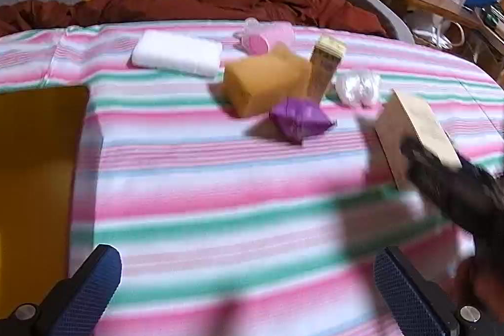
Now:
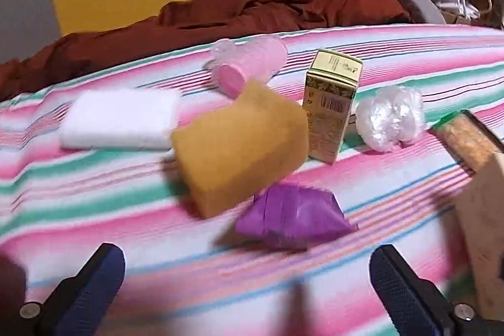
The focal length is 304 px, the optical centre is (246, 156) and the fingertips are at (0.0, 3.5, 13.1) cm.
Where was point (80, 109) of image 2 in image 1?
[149, 39]
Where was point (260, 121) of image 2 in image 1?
[283, 64]
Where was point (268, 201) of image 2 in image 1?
[288, 102]
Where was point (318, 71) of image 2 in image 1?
[320, 45]
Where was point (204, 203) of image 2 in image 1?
[243, 106]
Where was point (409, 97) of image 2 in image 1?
[372, 76]
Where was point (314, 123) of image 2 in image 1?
[313, 76]
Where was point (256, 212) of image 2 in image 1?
[280, 108]
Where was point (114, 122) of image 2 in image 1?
[178, 53]
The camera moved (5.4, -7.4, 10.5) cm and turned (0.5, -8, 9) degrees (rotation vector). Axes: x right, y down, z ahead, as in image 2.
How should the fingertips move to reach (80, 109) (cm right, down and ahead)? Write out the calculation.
Match in image 1: (149, 39)
Lens distortion: too large to triangulate
Depth: about 22.2 cm
Right of the camera: about -13.7 cm
Down from the camera: about -3.9 cm
Offset = (right, down, depth) - fingertips = (-13.7, -3.9, 22.2) - (0.0, 3.5, 13.1) = (-13.7, -7.4, 9.1) cm
Would closing now pinch that exact spot? no
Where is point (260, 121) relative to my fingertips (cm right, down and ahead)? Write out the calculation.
Match in image 1: (283, 64)
Lens distortion: too large to triangulate
Depth: about 17.5 cm
Right of the camera = (x - centre x) * depth / focal length = (260 - 246) * 17.5 / 304 = 0.8 cm
Down from the camera = (y - centre y) * depth / focal length = (121 - 156) * 17.5 / 304 = -2.0 cm
Offset = (right, down, depth) - fingertips = (0.8, -2.0, 17.5) - (0.0, 3.5, 13.1) = (0.8, -5.5, 4.4) cm
Would closing now pinch that exact spot? no
